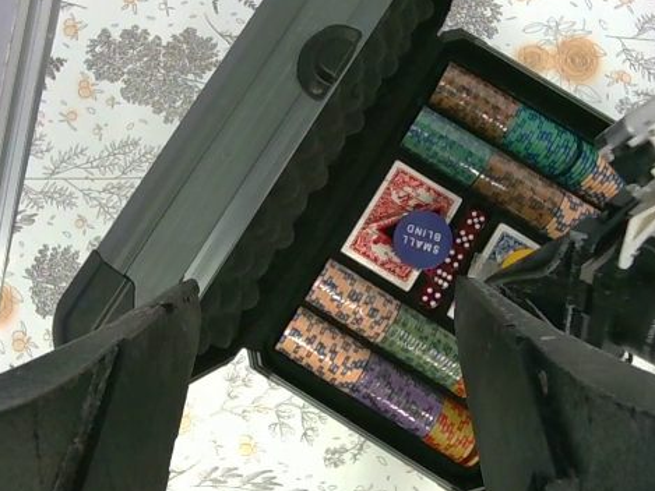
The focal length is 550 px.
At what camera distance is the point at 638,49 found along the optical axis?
1.612 feet

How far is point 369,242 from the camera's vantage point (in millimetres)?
452

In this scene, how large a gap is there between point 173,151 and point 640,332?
0.823 ft

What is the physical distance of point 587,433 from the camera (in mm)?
73

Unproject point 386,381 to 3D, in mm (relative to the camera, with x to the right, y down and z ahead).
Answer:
(45, 105, 427)

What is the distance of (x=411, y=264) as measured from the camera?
439mm

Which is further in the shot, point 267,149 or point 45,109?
point 45,109

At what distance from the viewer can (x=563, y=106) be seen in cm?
44.3

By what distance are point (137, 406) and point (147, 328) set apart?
0.048 ft

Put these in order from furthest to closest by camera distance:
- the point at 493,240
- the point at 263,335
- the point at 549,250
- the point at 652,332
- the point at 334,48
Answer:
1. the point at 493,240
2. the point at 263,335
3. the point at 549,250
4. the point at 652,332
5. the point at 334,48

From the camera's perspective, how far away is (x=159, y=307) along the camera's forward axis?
119 millimetres

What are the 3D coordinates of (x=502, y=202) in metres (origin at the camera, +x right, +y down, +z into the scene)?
(0.143, -0.035, 0.446)

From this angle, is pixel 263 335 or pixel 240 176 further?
pixel 263 335

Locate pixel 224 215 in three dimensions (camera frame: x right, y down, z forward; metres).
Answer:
(-0.040, -0.012, 0.213)

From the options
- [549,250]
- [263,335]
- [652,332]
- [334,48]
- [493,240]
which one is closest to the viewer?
[334,48]

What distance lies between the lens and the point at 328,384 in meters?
0.436

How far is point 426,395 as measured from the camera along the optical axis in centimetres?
43.0

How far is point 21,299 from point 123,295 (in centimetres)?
32.0

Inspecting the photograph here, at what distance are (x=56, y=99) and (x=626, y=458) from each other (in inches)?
20.69

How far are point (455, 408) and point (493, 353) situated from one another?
1.119ft

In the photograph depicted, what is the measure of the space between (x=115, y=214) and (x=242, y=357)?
0.547 feet

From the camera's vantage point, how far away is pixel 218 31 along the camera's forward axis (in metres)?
0.488

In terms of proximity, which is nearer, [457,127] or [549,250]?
[549,250]
